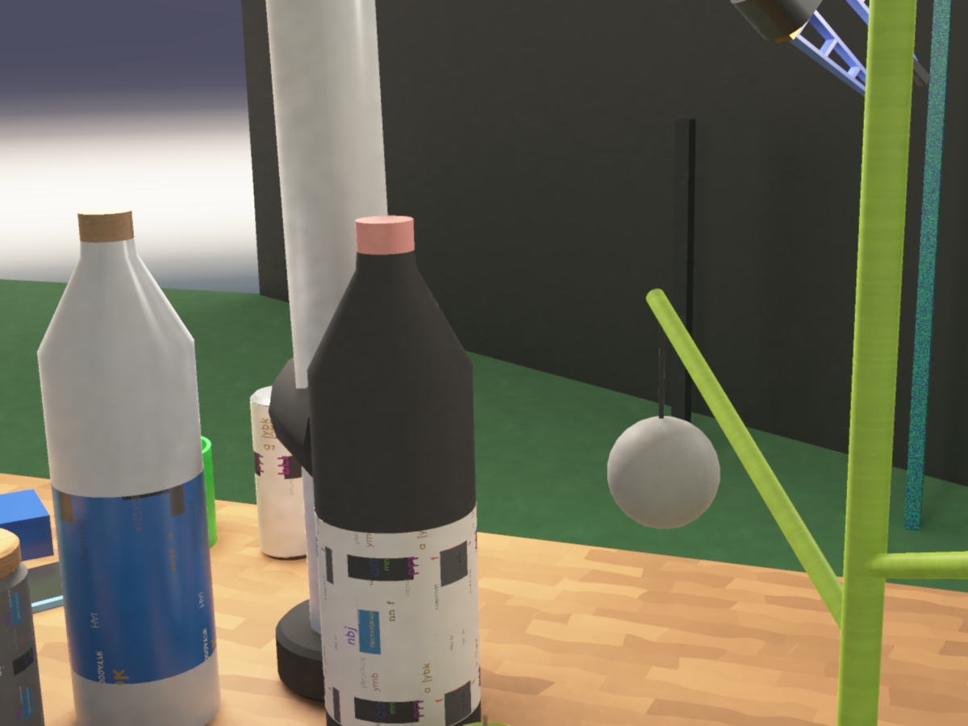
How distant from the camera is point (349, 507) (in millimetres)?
675

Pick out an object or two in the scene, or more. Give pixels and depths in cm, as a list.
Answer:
- ball (663, 472): 54.0 cm

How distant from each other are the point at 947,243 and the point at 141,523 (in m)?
2.773

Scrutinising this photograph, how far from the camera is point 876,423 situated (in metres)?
0.393

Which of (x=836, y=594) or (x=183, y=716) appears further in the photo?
(x=183, y=716)

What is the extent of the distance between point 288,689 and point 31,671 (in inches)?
6.51

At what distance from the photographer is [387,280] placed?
0.669 m

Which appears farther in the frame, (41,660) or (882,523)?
(41,660)

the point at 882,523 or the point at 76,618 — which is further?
the point at 76,618

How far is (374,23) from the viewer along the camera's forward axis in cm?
76.1

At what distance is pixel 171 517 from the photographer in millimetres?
754

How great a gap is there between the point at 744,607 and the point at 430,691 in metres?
0.328

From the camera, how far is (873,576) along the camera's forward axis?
401 mm

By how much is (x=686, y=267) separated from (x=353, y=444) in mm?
2901

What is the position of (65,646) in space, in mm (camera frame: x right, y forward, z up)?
(-289, 907, -196)

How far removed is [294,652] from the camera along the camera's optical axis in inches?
32.28

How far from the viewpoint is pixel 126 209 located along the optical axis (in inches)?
29.49

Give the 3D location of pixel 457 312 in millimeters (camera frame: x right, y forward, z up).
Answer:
(-96, 4784, 184)
